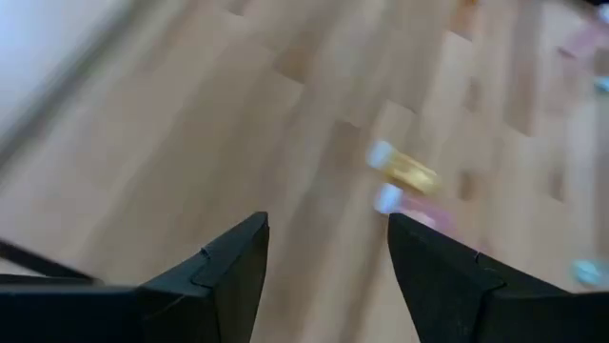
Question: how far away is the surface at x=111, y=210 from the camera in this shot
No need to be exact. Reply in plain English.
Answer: The camera depth at the surface at x=111, y=210 is 24 centimeters.

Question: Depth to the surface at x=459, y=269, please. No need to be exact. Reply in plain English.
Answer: From where the picture was taken, the surface at x=459, y=269 is about 7 centimeters away.

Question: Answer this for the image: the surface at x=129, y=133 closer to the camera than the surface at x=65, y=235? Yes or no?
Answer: No.

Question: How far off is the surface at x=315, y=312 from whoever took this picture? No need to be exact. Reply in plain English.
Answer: From the viewpoint of this photo, the surface at x=315, y=312 is 25 centimeters away.

